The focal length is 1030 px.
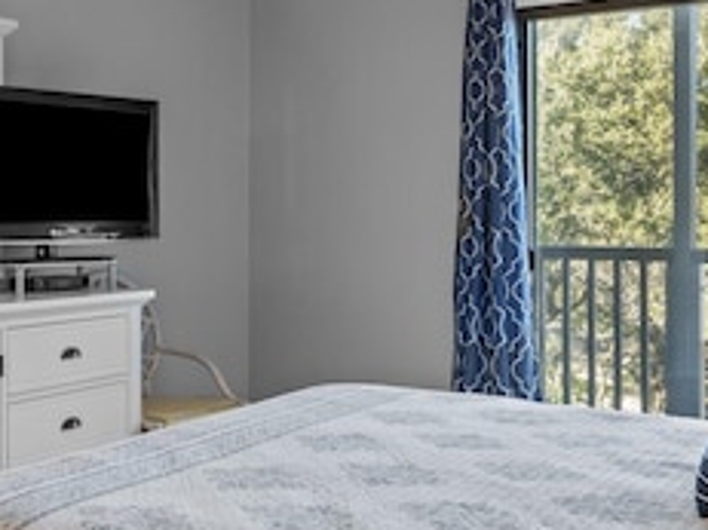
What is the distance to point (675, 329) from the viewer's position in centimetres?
402

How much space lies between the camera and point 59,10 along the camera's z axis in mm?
3804

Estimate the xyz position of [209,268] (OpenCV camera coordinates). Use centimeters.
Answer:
(-64, 1, 458)

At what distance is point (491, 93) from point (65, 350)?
75.4 inches

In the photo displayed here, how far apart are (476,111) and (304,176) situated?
93cm

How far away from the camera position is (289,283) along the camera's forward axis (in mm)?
4701

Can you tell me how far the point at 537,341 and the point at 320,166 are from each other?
1.24 m

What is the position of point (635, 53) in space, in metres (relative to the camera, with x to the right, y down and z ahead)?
(1.12, -0.84, 4.03)

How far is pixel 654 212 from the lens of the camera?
13.2ft

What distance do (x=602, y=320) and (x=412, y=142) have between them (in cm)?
109

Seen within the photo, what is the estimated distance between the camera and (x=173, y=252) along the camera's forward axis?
4.38 meters

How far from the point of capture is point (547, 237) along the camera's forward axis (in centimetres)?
430

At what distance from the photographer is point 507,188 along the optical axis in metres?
4.05

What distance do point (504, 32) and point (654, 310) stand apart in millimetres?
1261

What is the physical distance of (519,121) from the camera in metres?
4.09

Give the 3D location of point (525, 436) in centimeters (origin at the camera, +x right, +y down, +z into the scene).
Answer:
(37, 37, 222)

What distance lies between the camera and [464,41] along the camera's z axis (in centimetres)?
418

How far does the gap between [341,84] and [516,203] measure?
1011 millimetres
